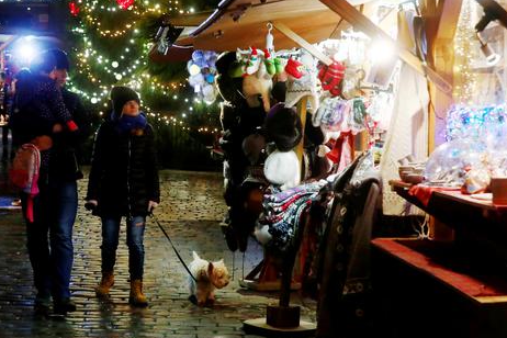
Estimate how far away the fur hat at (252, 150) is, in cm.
866.4
